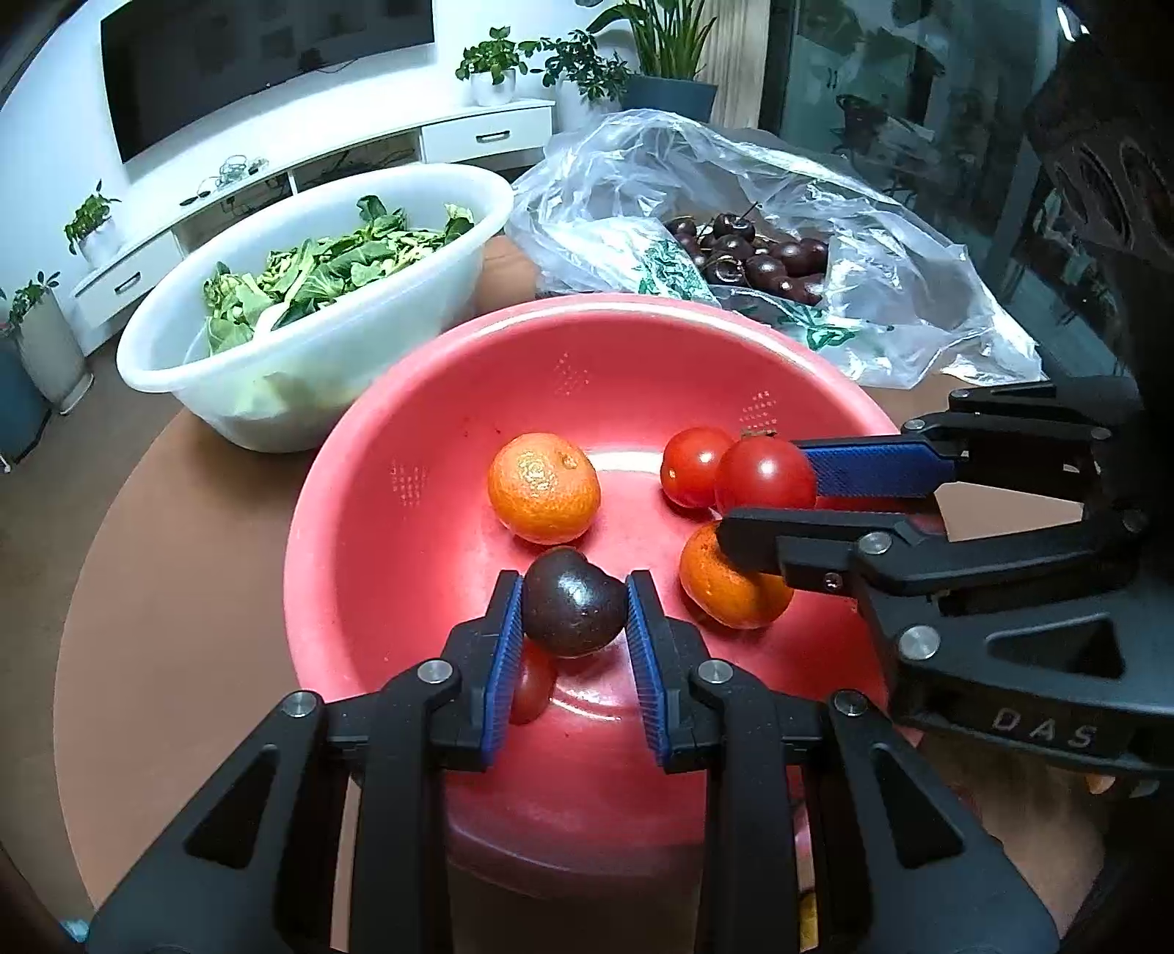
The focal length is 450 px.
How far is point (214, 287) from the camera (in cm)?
20.9
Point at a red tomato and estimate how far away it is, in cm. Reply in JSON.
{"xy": [765, 474], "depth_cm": 11.9}
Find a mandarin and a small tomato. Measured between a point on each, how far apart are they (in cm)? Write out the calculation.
Mandarin: at (544, 487), depth ≈ 14.6 cm
Small tomato: at (688, 467), depth ≈ 16.0 cm
Difference in the image plane ≈ 5.1 cm
Depth difference = 16.0 − 14.6 = 1.4 cm
Total distance = √(difference in the image plane² + depth difference²) = √(5.1² + 1.4²) = 5.3 cm
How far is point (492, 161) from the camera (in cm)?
163.9
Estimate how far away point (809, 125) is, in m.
1.682
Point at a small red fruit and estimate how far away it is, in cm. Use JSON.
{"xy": [533, 690], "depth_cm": 12.4}
